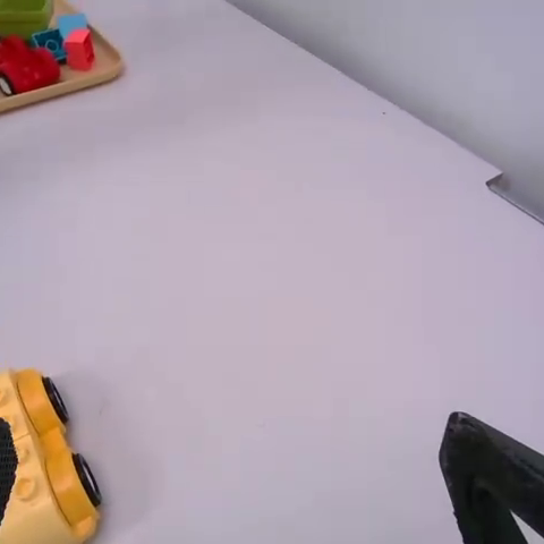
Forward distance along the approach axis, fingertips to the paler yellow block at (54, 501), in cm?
5.8
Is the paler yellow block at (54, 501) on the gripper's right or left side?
left
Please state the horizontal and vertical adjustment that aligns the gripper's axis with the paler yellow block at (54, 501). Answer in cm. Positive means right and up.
(-7.4, -9.8)
